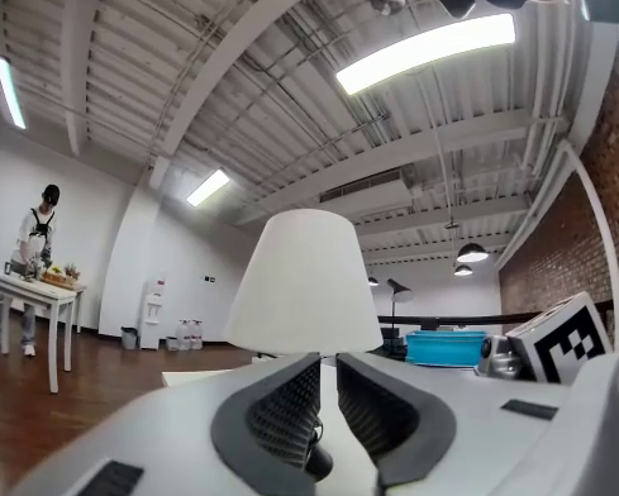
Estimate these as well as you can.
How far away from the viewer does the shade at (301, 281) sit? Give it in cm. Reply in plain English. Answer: Estimated at 19 cm.
